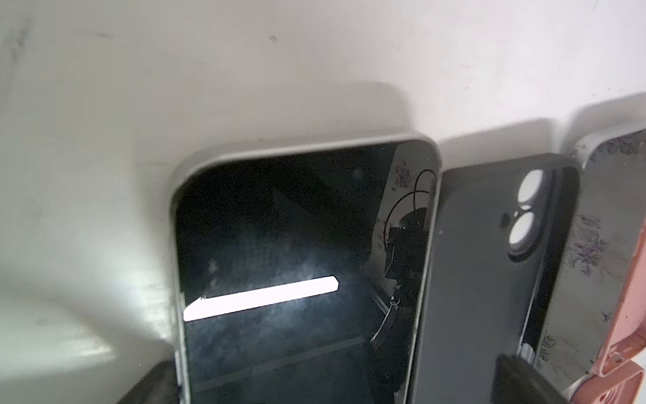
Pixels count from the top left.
Question: Which is further off, the point at <591, 303> or the black case at <474, 275>?
Answer: The point at <591, 303>

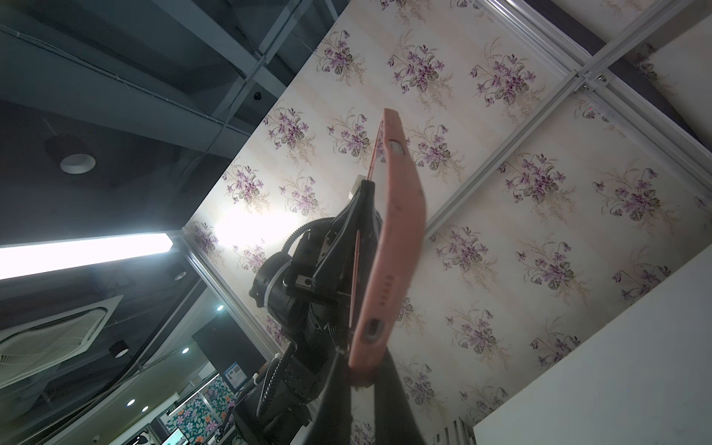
Question: Which is further off, the case at <397, 238> or the point at <485, 296>?
Answer: The point at <485, 296>

